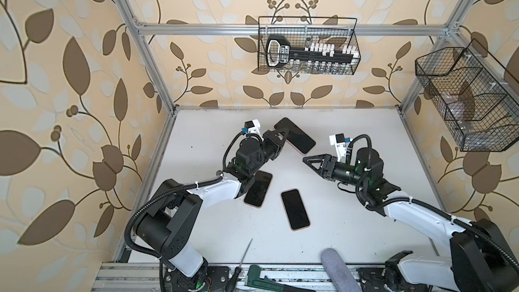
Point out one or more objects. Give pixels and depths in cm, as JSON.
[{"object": "black socket set rail", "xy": [279, 53], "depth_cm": 85.2}, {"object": "grey oblong pouch", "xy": [339, 272], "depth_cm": 73.3}]
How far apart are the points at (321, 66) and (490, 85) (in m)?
0.51
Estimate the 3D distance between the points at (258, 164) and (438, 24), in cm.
86.7
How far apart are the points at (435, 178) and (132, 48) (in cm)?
133.9
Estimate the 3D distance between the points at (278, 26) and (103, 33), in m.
0.60
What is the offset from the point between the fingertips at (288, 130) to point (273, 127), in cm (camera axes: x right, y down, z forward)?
-5.1, -1.1, -0.8
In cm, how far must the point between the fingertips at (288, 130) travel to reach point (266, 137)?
10.9
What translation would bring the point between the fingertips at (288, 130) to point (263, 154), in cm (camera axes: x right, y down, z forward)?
-8.2, 7.3, -9.0
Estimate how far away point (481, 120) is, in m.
0.76
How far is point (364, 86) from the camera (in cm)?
116.9
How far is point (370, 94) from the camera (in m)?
1.20
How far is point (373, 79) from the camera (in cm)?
112.5
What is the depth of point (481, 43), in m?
0.78
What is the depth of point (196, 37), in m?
0.98
